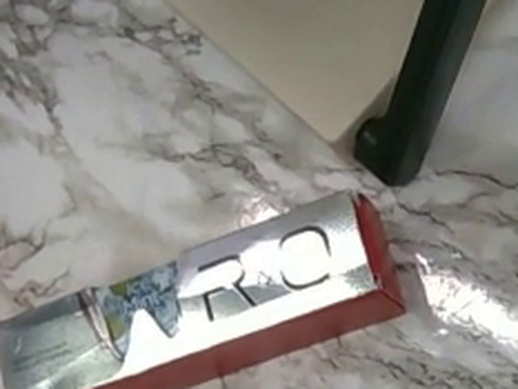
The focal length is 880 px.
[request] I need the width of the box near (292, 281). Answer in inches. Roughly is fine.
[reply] Around 2 in.
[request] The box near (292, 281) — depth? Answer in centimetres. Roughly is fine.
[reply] Around 36 cm.
